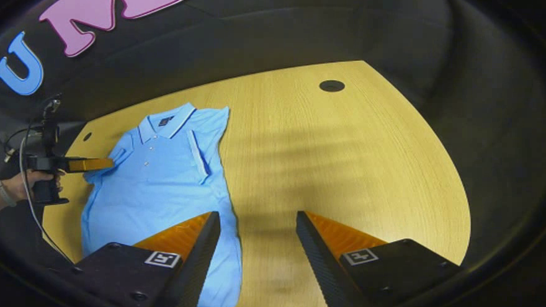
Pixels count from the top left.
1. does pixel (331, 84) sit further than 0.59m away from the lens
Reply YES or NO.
NO.
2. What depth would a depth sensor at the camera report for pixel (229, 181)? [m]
0.311m.
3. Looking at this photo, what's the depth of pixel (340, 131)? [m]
0.330m.
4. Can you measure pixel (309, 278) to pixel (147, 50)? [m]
0.605m.
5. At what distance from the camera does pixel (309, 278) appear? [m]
0.199m.
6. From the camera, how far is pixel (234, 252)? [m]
0.236m.
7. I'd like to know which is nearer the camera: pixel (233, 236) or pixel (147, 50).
Pixel (233, 236).
